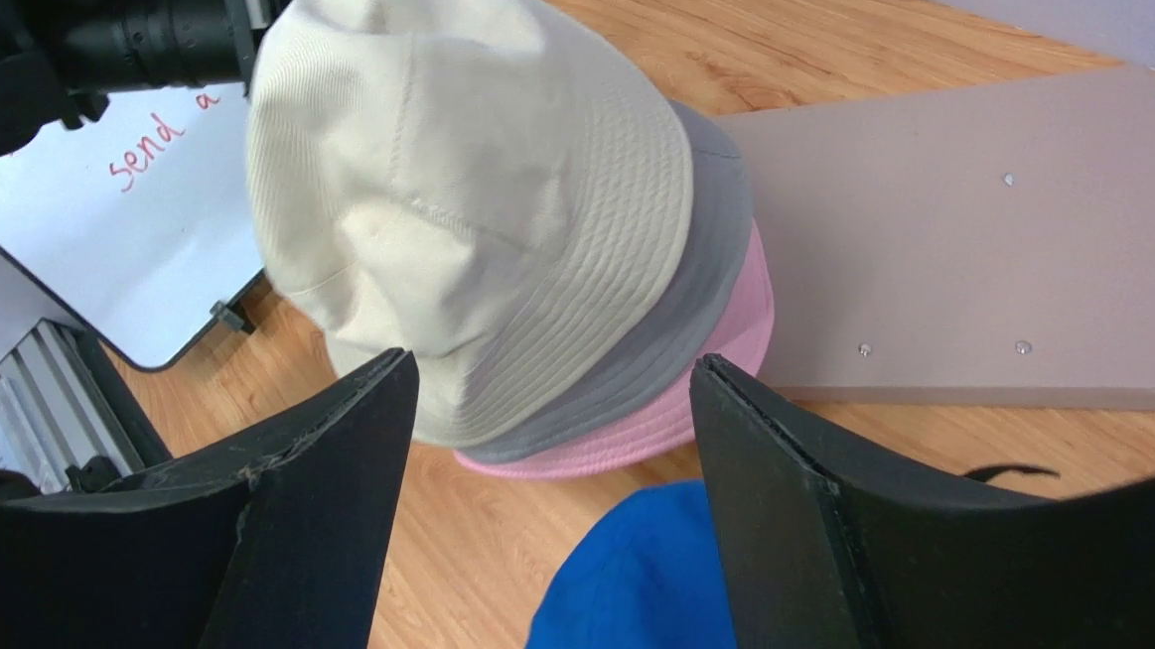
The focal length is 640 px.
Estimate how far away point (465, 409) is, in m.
0.299
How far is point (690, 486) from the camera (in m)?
0.251
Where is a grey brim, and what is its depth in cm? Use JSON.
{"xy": [651, 354], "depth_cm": 32.0}
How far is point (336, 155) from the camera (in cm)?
26.6
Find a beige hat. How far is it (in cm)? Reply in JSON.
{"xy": [470, 166], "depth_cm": 25.5}
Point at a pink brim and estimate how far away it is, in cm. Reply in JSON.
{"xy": [655, 429], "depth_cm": 34.6}
